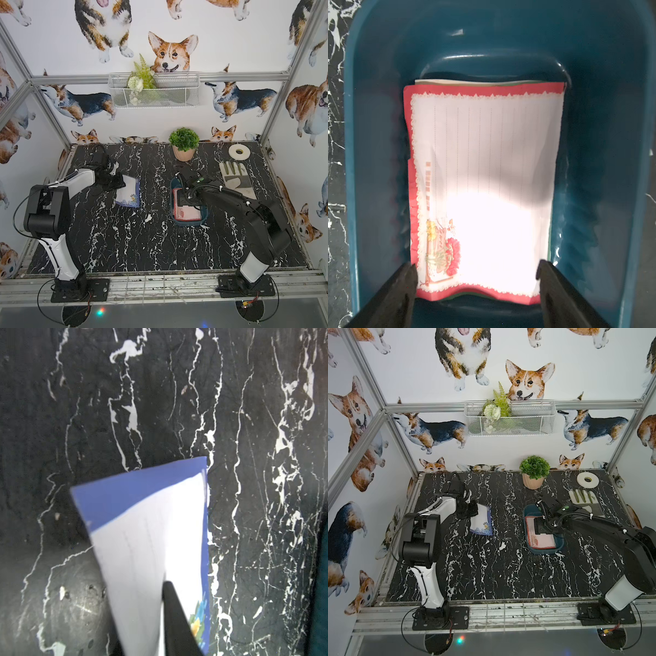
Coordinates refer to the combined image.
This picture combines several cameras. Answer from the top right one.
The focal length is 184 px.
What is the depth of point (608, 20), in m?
0.10
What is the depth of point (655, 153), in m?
0.15
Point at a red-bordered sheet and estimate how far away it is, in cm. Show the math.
Position in the image: (484, 171)
Endpoints: (481, 294), (484, 82)
Size in pixels = √((484 − 481)² + (294 − 82)²) = 212 px
Physical size ≈ 16.6 cm
Distance from the camera = focal length × physical size ÷ size in pixels = 184 × 16.6 ÷ 212 = 14.4 cm
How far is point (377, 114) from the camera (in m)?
0.12
